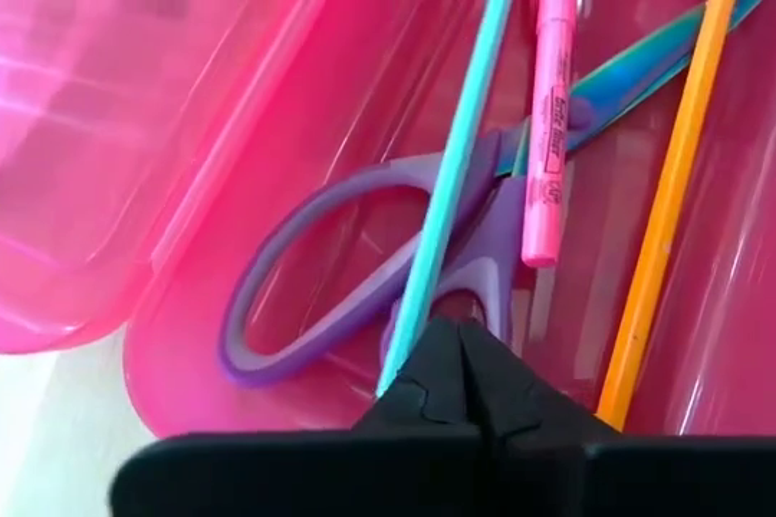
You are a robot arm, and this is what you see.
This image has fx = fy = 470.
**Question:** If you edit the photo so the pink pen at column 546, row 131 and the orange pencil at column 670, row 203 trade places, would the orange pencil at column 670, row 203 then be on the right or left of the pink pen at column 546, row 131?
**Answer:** left

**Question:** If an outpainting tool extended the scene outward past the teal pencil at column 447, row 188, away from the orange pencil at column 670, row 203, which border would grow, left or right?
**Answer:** left

